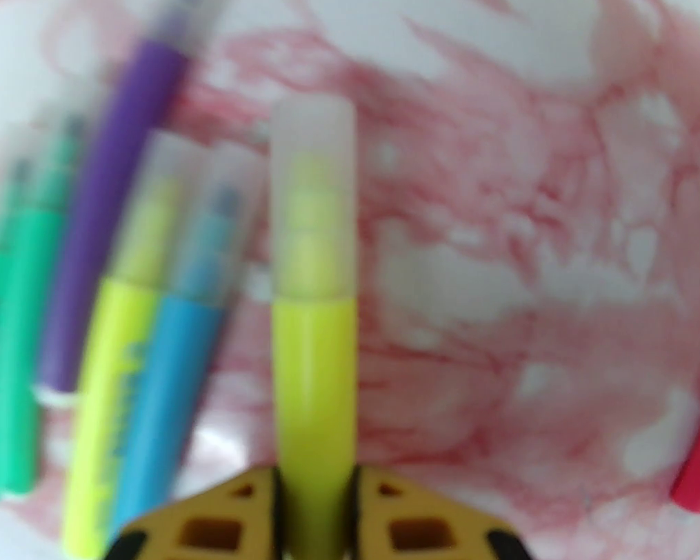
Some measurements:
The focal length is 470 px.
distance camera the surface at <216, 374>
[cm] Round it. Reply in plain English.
The camera sees the surface at <216, 374> at a depth of 11cm.
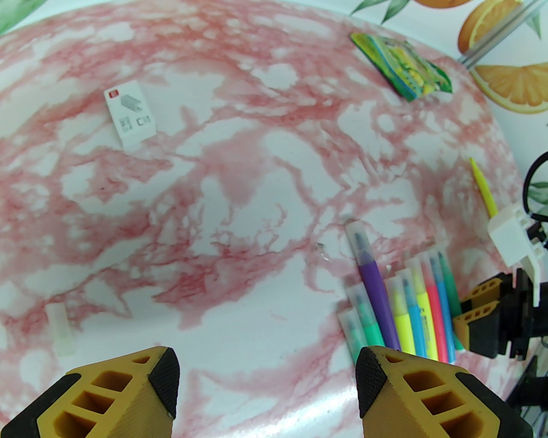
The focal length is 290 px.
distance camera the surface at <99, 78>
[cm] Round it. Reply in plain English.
The camera sees the surface at <99, 78> at a depth of 21cm.
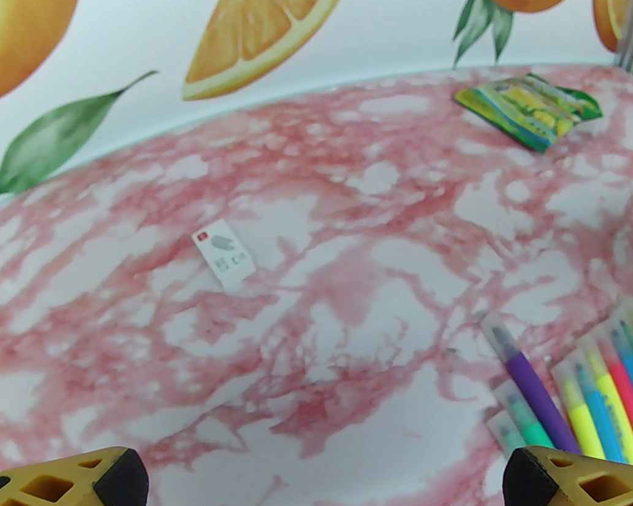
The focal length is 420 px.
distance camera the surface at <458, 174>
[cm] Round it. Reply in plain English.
The camera sees the surface at <458, 174> at a depth of 37cm.
